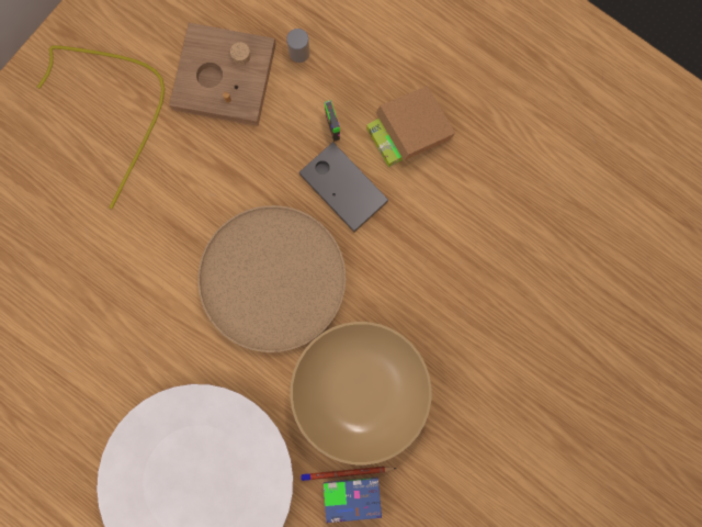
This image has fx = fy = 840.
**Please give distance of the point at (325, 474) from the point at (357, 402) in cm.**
9.3cm

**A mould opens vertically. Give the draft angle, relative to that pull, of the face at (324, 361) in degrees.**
52°

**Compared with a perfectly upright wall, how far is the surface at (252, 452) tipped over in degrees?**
71°

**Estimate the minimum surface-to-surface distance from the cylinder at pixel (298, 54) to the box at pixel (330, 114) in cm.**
7.7cm

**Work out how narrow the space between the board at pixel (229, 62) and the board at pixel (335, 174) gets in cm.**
8.3cm

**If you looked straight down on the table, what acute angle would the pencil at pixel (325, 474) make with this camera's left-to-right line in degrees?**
6°

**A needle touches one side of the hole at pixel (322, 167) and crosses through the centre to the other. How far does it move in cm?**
1.8cm

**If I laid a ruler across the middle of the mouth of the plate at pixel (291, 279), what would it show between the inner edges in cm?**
17.7cm

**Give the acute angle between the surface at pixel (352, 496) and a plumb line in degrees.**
90°

